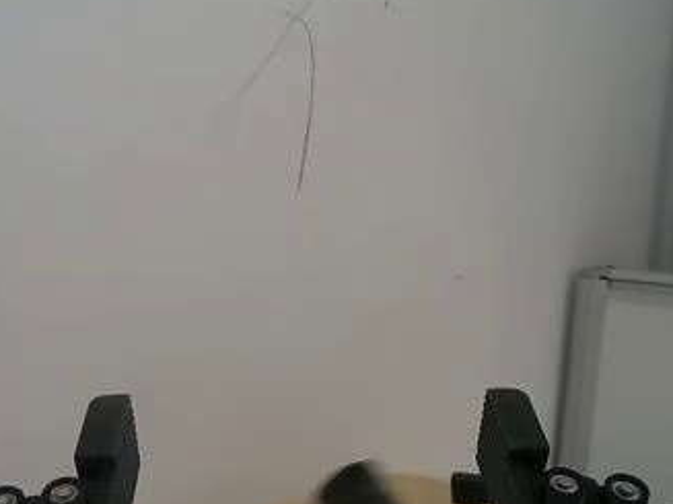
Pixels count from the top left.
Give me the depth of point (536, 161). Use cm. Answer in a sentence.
The distance from the camera to point (536, 161) is 85.5 cm.
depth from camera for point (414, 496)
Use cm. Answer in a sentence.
Along the camera's viewing axis, point (414, 496) is 71.6 cm out.
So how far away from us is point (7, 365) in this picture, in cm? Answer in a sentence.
Seen from the camera, point (7, 365) lies at a depth of 39.3 cm.
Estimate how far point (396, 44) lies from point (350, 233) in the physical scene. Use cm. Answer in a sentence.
The direct distance between point (350, 233) and point (396, 44) works out to 14.4 cm.
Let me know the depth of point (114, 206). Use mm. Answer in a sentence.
The camera sees point (114, 206) at a depth of 435 mm.
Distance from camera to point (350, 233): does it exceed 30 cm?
Yes.
